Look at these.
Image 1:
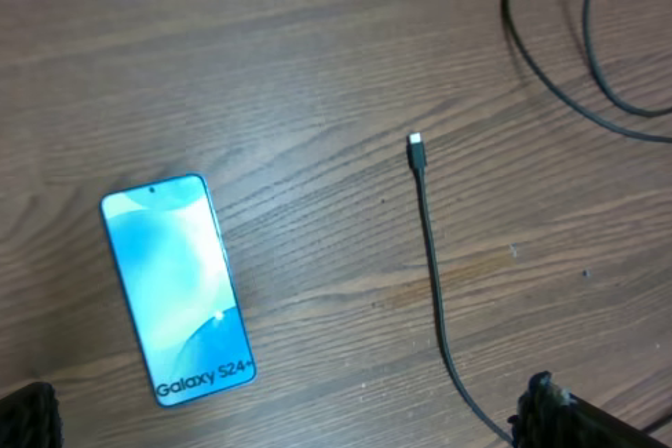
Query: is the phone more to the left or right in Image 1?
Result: left
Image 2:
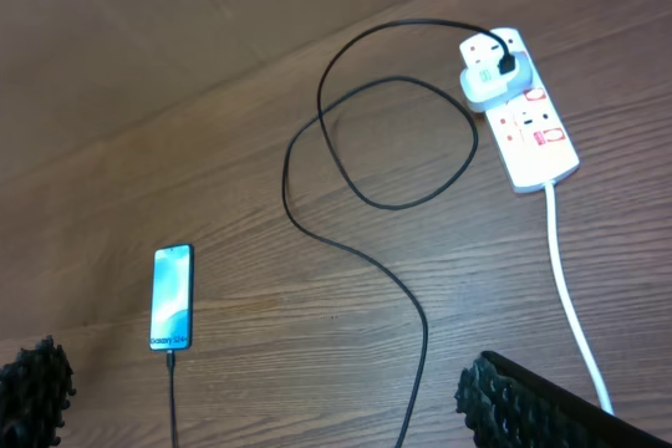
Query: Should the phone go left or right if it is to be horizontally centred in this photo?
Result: right
